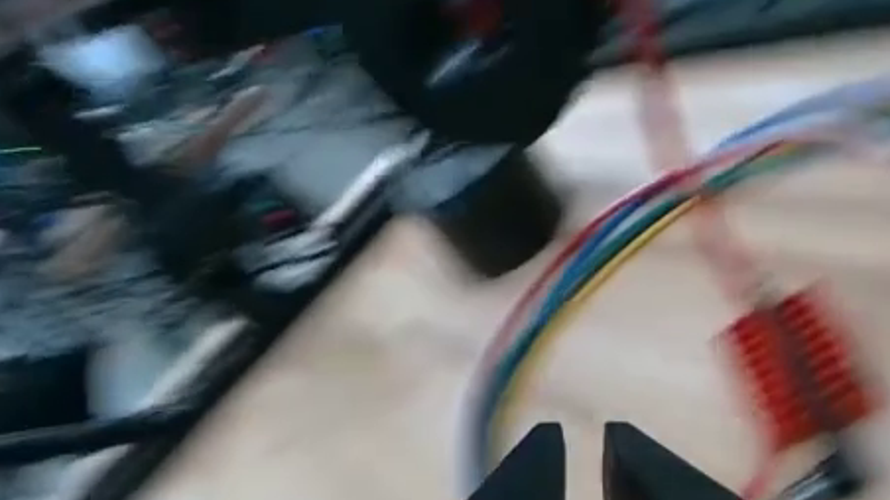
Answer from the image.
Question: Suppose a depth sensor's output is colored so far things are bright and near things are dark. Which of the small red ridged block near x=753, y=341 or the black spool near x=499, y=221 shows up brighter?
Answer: the black spool

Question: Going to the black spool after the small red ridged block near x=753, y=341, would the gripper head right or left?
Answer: left

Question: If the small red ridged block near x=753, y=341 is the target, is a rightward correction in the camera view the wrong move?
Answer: no

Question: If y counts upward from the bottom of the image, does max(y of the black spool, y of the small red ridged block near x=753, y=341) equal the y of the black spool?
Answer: yes

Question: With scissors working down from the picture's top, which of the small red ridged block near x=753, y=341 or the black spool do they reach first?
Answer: the black spool

